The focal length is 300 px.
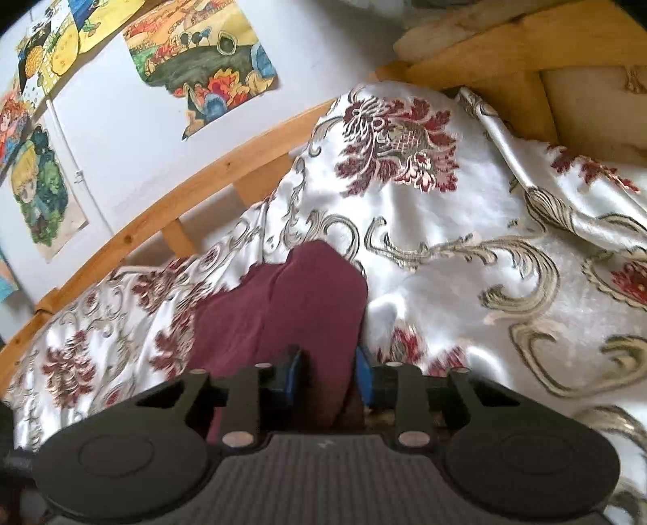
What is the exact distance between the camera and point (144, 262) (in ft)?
2.051

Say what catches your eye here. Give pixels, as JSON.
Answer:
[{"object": "cloth", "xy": [283, 299]}]

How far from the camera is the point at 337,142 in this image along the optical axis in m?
0.369

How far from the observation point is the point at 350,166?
32.7 centimetres

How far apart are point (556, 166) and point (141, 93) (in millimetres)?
768

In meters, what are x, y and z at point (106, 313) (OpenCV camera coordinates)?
(-0.486, 0.075, 0.527)

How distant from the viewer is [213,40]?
1.511 feet

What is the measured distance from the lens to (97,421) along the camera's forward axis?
0.160 feet

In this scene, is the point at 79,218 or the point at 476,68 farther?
the point at 79,218

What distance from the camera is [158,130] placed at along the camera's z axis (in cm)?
54.2

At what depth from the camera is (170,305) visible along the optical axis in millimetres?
452

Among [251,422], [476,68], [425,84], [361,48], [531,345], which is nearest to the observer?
[251,422]

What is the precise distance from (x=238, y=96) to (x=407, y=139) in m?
0.435

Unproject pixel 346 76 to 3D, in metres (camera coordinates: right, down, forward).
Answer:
(0.042, -0.429, 0.529)

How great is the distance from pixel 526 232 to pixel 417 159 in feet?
0.475

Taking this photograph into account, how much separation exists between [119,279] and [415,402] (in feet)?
2.355

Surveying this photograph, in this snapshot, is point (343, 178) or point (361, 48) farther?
point (361, 48)

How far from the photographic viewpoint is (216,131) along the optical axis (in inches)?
22.12
